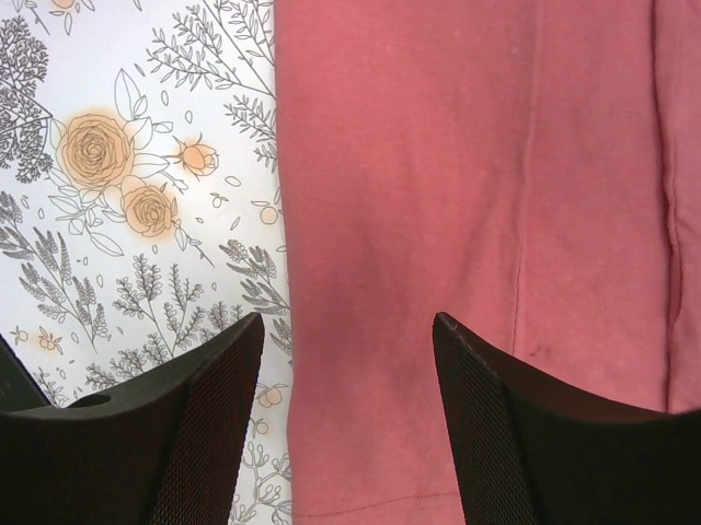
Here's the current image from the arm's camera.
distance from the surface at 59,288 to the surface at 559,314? Around 270 mm
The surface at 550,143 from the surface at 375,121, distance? Around 86 mm
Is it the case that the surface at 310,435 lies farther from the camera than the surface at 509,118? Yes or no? Yes
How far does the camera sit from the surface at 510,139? Around 206 mm
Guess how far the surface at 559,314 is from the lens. Around 222 mm
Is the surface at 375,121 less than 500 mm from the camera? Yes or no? Yes
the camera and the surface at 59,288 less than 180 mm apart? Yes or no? No
